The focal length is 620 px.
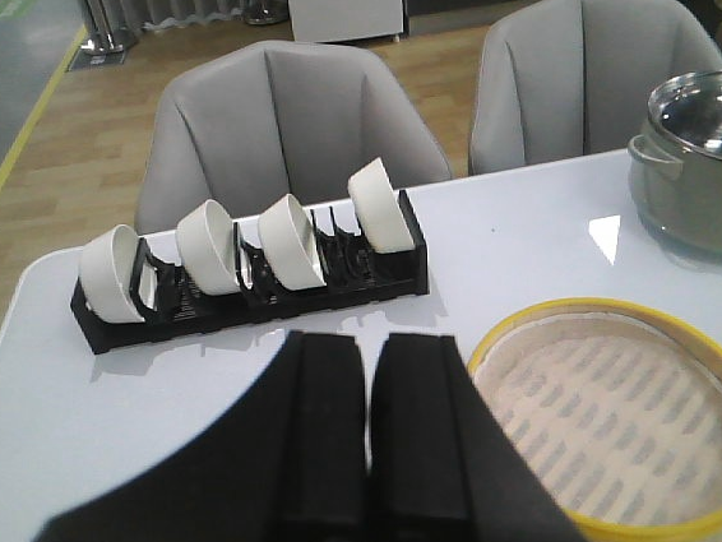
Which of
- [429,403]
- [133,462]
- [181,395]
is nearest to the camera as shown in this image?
[429,403]

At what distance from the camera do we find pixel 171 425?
660 millimetres

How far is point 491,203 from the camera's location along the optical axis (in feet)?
2.921

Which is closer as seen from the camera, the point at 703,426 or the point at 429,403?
the point at 429,403

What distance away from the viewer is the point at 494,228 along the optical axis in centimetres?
84.7

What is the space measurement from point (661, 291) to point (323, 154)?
21.89 inches

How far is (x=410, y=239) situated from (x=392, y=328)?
10.6 cm

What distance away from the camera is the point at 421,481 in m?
0.077

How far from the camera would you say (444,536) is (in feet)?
0.237

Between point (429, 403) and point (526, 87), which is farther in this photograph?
point (526, 87)

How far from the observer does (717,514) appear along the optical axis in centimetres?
40.1

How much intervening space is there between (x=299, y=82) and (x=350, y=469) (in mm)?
976

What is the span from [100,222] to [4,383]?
5.852 ft

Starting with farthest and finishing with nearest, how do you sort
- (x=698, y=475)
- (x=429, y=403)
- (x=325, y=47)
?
1. (x=325, y=47)
2. (x=698, y=475)
3. (x=429, y=403)

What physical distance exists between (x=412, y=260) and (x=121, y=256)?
1.105ft

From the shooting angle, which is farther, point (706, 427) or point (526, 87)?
point (526, 87)

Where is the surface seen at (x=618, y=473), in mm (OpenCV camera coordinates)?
(189, 149, 470)

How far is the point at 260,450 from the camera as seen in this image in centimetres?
7.8

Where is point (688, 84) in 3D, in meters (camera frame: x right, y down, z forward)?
(0.414, -0.236, 0.780)

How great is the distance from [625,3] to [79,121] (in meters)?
2.753

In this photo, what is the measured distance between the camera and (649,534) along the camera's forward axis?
39.7 cm

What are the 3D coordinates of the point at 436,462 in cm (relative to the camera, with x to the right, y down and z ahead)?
(1.0, 2.4, 8.0)

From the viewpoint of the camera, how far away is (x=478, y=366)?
20.91 inches
